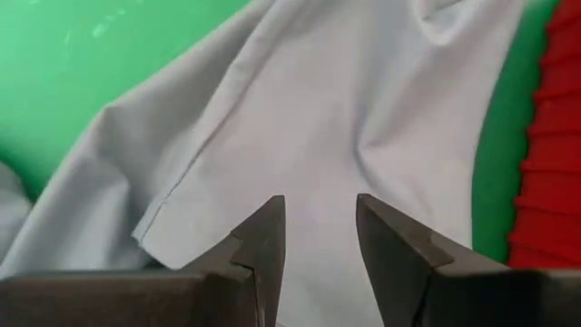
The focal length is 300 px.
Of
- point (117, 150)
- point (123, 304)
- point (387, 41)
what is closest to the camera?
point (123, 304)

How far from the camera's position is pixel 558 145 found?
0.24 meters

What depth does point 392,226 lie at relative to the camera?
77 mm

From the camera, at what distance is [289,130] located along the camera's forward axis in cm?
20.4

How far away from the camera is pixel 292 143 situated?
0.20m

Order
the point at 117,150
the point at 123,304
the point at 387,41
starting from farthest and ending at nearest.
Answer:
the point at 387,41
the point at 117,150
the point at 123,304

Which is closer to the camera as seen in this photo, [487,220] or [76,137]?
[76,137]

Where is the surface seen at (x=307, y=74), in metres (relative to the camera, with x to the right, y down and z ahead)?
(0.012, -0.064, 0.212)

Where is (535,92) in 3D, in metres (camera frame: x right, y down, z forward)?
(0.224, -0.066, 0.269)

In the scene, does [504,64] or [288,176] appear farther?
[504,64]

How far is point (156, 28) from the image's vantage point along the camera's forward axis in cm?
18.8

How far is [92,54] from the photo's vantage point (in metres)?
0.18

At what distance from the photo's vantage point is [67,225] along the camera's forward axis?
144mm

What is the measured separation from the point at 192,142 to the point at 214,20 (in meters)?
0.08

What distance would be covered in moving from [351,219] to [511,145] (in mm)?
175

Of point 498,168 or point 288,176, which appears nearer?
point 288,176

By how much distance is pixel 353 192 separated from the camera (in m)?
0.21

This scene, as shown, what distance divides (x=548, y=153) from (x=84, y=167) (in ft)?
1.09

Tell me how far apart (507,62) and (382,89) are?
0.13m

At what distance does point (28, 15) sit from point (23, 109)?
0.179 feet

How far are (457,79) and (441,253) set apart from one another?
22.9cm

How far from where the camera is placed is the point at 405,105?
0.23m

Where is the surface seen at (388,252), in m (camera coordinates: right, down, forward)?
(0.026, 0.023, 0.078)
